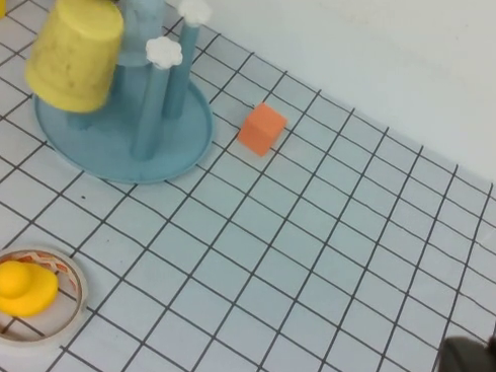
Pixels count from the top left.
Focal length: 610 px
**Which is the smaller object in reality, the yellow cup or the yellow duck?**
yellow duck

**Imagine someone sliding the yellow cup over to the orange cube at pixel column 264, row 124. Right or left, in the image?**
right

**in this photo, which way does the yellow duck have to slide to end up at the orange cube at pixel column 264, row 124: right or left?**
right

**The direction from the orange cube at pixel column 264, row 124 to the yellow cup in the image: down or up?**
up

**Is the orange cube at pixel column 264, row 124 too big across to fit between gripper fingers set to 0.02 m? (yes/no)**
Yes.

